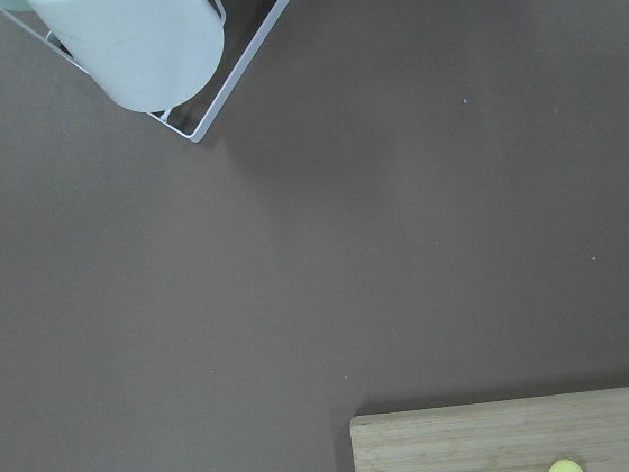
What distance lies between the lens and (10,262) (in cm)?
39.0

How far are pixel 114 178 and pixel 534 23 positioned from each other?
313 millimetres

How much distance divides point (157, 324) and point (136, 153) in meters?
0.124

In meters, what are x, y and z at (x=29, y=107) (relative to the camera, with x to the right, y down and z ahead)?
(-0.212, -0.096, 0.395)

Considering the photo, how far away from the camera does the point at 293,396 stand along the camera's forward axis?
1.182 feet

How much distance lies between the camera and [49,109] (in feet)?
1.289

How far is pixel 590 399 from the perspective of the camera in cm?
32.1

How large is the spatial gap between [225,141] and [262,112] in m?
0.033

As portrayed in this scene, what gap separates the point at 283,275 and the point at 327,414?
0.328 feet

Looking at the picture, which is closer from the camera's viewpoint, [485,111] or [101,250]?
[485,111]

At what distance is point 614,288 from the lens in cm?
33.9

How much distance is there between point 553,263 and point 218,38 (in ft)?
0.825

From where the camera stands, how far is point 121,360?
37.6cm

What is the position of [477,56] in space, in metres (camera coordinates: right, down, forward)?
(0.111, -0.122, 0.357)

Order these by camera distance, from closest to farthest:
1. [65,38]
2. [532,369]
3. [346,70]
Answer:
[65,38] < [532,369] < [346,70]

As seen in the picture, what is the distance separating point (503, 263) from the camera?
34.8 cm

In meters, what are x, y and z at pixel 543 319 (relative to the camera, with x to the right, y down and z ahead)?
(0.152, 0.056, 0.343)

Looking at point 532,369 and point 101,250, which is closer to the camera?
point 532,369

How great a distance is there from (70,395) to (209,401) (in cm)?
10.4

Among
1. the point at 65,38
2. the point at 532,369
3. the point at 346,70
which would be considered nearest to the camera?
the point at 65,38

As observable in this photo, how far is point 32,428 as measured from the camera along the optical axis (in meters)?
0.382

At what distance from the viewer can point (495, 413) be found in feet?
1.076

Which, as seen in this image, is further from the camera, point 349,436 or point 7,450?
point 7,450
